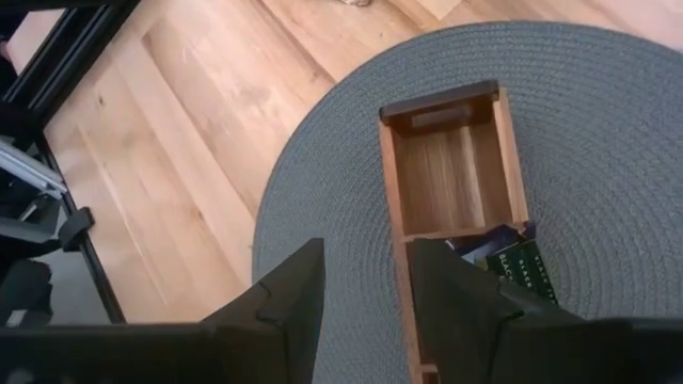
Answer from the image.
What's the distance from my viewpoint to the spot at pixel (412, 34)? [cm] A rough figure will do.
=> about 28cm
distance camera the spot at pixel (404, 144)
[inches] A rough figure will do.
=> about 10in
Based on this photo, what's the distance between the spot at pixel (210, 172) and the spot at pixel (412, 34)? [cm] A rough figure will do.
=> about 23cm
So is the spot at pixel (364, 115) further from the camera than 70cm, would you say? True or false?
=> false
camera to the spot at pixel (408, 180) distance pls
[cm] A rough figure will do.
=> about 24cm
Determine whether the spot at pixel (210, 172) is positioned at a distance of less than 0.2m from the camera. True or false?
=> false
